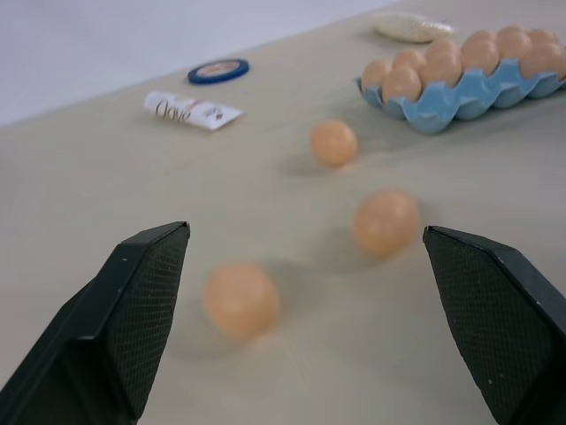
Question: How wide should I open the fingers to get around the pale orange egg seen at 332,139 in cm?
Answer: 4.4 centimeters.

